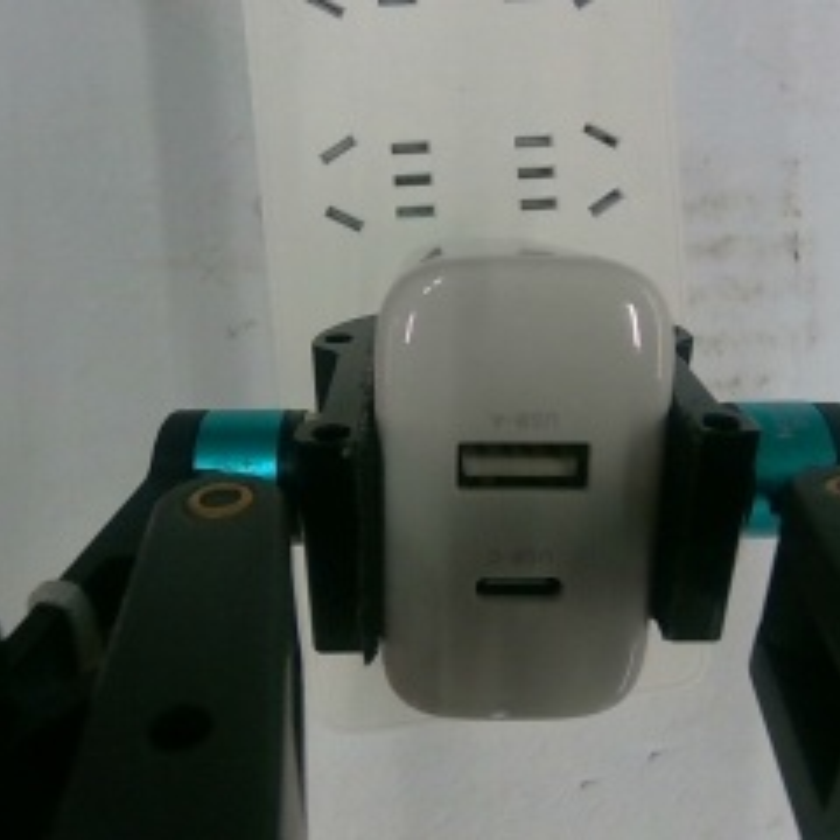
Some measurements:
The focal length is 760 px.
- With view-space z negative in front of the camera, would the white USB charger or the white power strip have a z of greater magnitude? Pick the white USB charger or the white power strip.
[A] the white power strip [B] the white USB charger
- [A] the white power strip
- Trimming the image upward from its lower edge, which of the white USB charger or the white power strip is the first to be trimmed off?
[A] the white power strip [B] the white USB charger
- [B] the white USB charger
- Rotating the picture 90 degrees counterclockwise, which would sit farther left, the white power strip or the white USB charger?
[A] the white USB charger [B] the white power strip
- [B] the white power strip
